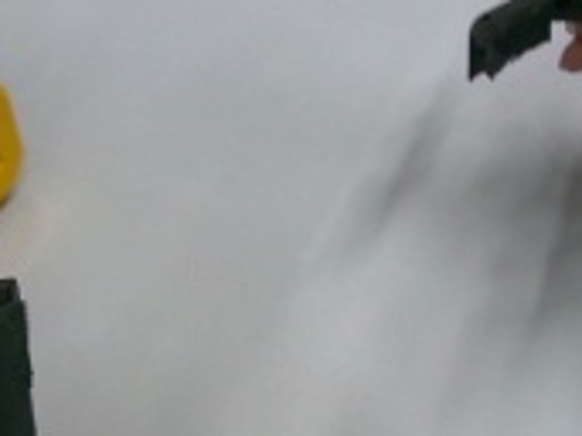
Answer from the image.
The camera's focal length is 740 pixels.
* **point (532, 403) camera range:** 28.1cm
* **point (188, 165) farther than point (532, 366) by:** 6.7cm
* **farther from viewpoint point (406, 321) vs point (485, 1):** Point (485, 1)
